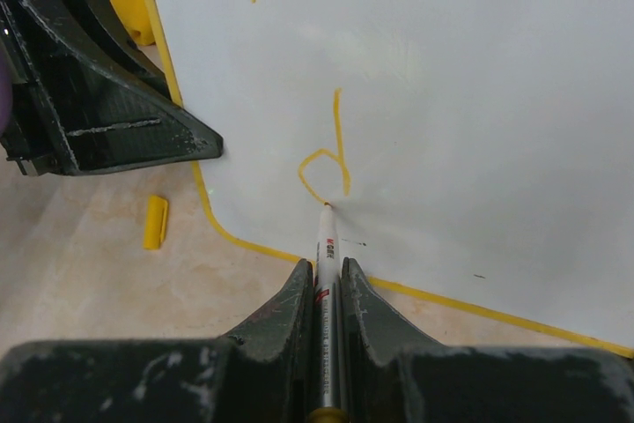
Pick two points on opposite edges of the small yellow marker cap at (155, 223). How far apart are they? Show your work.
Actual size ≈ 4.1 cm
Endpoints: (152, 250), (159, 196)
Apparent size = √((159 − 152)² + (250 − 196)²) = 54 px
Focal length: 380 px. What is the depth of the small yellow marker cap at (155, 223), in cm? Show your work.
Distance = focal length × actual size / apparent size = 380 × 4.1 / 54 = 28.9 cm
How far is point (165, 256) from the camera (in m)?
0.29
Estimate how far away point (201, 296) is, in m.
0.28
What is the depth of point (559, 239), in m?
0.17
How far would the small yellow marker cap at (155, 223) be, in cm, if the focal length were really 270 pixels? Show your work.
Distance = focal length × actual size / apparent size = 270 × 4.1 / 54 = 20.5 cm
